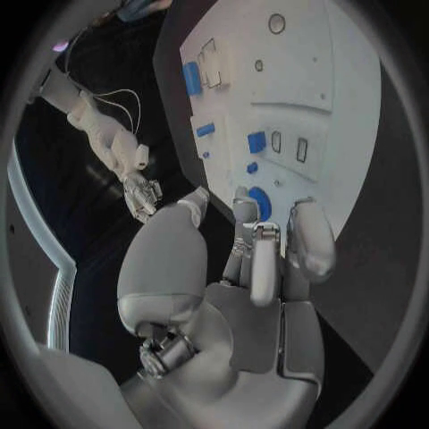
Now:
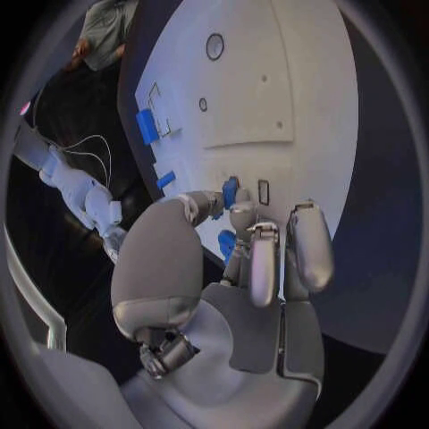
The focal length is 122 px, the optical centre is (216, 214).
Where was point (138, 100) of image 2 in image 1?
[183, 55]
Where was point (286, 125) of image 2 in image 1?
[327, 98]
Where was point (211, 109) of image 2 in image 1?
[266, 71]
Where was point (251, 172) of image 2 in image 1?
[293, 131]
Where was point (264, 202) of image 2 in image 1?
[301, 159]
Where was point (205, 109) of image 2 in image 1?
[260, 70]
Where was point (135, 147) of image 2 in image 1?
[170, 101]
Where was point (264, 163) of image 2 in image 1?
[305, 124]
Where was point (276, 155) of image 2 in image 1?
[316, 121]
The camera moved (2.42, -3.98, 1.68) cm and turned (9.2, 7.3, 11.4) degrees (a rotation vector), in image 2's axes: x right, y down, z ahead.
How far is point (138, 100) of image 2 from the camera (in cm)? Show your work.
Same point in image 1: (183, 55)
Lens distortion: too large to triangulate
Depth by eye: about 21.1 cm
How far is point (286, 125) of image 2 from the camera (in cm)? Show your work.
Same point in image 1: (327, 98)
Lens distortion: too large to triangulate
Depth by eye: about 7.4 cm
